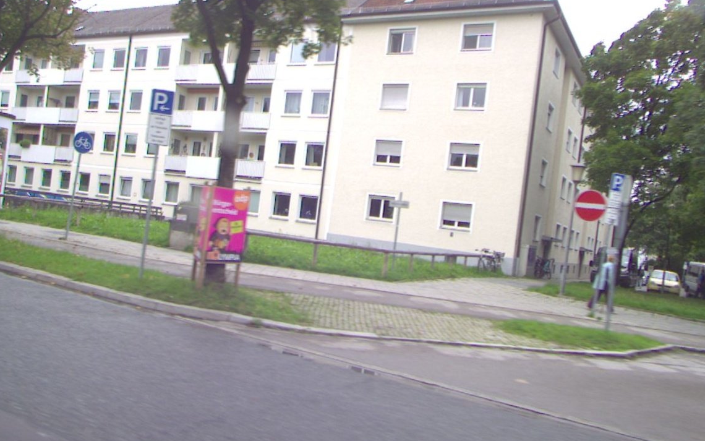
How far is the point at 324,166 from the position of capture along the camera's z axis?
3455cm

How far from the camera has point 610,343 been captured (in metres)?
11.2

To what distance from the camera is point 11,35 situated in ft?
45.9

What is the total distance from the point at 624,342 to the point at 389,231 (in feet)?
70.4

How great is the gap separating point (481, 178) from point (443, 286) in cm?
1387

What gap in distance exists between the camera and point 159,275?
37.6 feet

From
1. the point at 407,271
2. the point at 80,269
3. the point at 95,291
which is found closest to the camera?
the point at 95,291

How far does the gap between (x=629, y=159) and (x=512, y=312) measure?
15.2m

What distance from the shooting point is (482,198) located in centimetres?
3033

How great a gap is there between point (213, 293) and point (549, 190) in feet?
93.7

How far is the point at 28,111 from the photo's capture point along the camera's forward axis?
4752 cm

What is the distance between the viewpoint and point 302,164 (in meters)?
35.3

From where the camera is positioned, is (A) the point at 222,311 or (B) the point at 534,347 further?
(B) the point at 534,347

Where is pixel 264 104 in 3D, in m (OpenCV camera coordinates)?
(-5.62, -7.08, 38.58)

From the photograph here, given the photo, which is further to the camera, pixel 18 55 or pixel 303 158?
pixel 303 158

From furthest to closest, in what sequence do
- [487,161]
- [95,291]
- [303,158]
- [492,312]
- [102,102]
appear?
[102,102]
[303,158]
[487,161]
[492,312]
[95,291]

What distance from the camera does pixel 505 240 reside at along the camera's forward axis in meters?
29.6

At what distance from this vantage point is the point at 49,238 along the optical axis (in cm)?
1624

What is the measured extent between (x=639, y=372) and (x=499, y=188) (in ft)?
68.7

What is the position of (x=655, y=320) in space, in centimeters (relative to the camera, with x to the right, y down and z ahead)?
(792, 252, 1628)

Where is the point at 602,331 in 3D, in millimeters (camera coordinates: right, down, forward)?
(4661, 2005, 11571)

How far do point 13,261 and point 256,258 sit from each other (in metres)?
6.60

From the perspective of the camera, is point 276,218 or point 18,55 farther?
point 276,218
